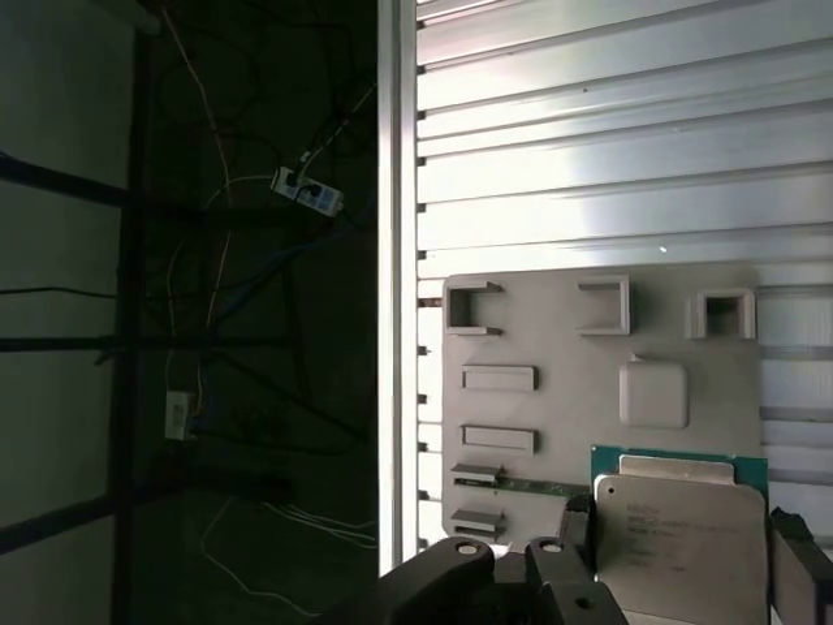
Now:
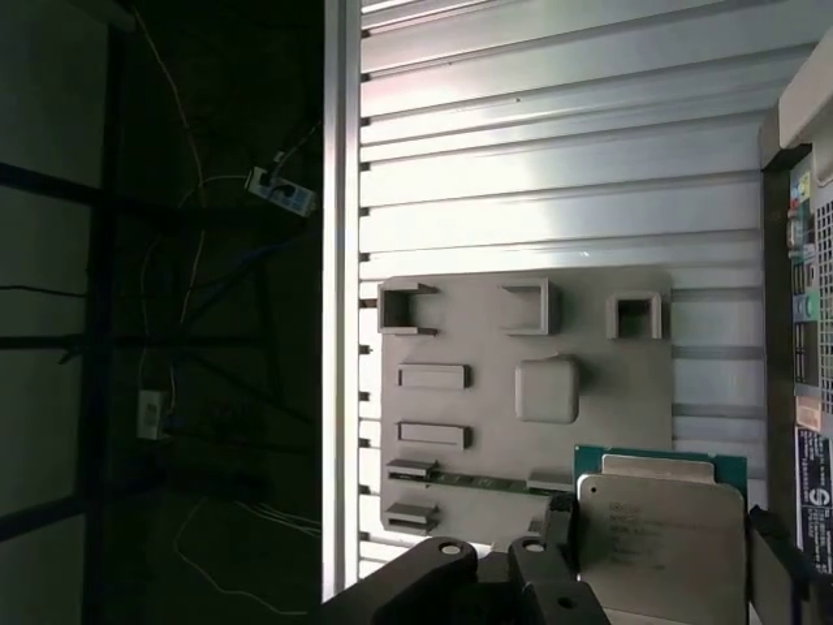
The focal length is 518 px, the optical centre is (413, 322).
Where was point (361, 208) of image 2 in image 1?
[418, 205]
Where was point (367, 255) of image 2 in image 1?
[424, 253]
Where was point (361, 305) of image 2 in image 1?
[419, 304]
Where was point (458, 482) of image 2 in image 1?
[529, 488]
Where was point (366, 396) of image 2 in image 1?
[424, 399]
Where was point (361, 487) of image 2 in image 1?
[419, 493]
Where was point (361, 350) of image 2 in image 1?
[419, 351]
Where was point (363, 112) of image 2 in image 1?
[420, 105]
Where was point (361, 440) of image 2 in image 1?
[419, 444]
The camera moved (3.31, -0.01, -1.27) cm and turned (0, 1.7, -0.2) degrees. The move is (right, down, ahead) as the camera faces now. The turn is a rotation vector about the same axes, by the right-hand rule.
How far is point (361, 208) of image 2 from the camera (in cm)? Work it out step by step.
In image 1: (418, 205)
Lens distortion: small
Without the rotation = (418, 205) rotated by (0, -1.7, 0.2) degrees = (403, 205)
Parallax in x = 403 − 361 = 42 px
Pixels from centre = 403 − 413 = -10 px
Depth = (focal length × move right − pixels from centre × move ahead) / parallax = (518 × 3.31 − (-10) × (-1.27)) / 42 = (1714.58 − 12.7) / 42 = 1701.88 / 42 = 40.5 cm
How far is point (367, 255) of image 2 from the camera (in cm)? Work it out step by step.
In image 1: (424, 253)
Lens distortion: small
Without the rotation = (424, 253) rotated by (0, -1.7, 0.2) degrees = (409, 253)
Parallax in x = 409 − 367 = 42 px
Pixels from centre = 409 − 413 = -4 px
Depth = (focal length × move right − pixels from centre × move ahead) / parallax = (518 × 3.31 − (-4) × (-1.27)) / 42 = (1714.58 − 5.08) / 42 = 1709.5 / 42 = 40.7 cm
